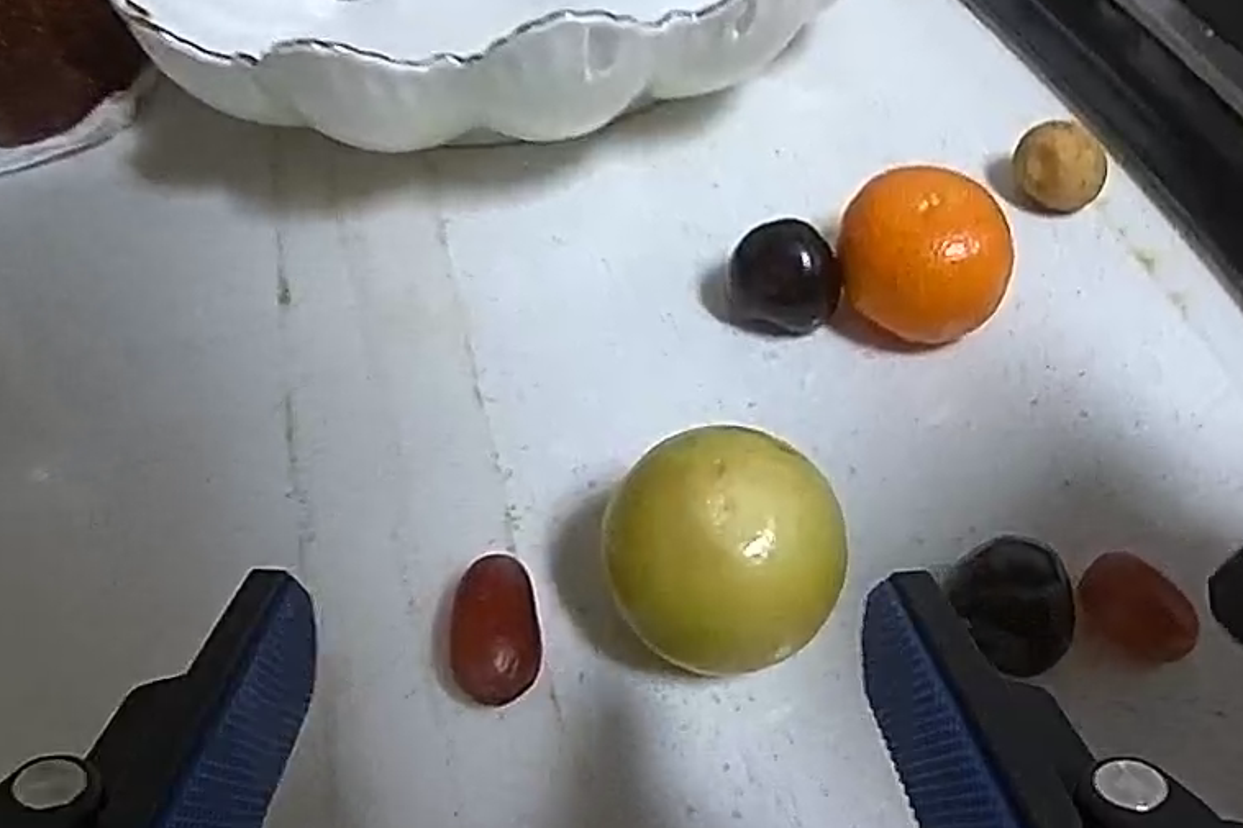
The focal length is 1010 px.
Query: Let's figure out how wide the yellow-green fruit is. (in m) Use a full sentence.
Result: Side to side, the width of the yellow-green fruit is about 0.046 m.
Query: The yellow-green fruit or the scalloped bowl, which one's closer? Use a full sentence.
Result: Of the scalloped bowl and the yellow-green fruit, the camera is closer to the yellow-green fruit.
